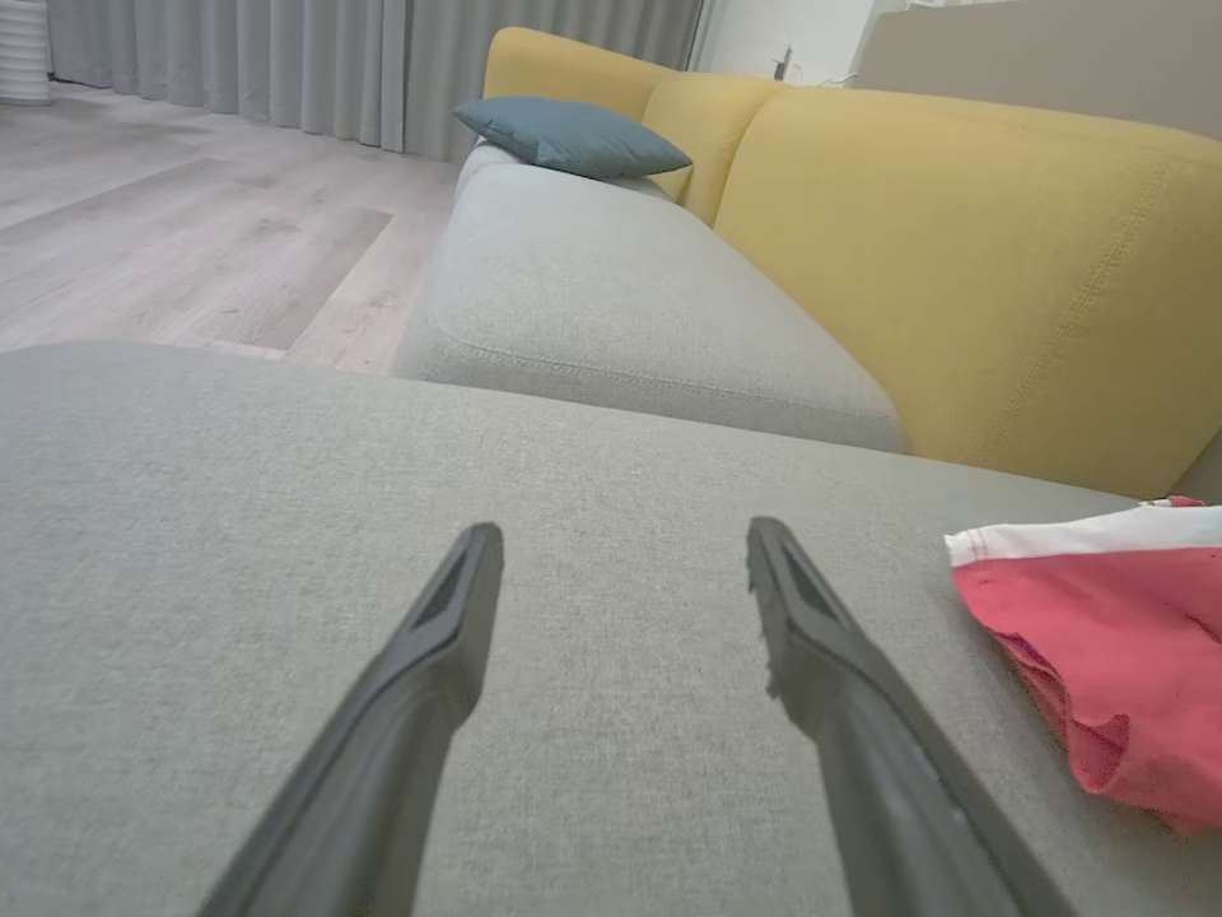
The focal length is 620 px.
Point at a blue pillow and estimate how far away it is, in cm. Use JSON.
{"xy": [578, 138], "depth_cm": 152.1}
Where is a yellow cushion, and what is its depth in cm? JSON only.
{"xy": [1048, 259], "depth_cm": 60.6}
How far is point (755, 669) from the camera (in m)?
0.25
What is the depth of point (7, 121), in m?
2.04
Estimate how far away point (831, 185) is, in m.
1.03
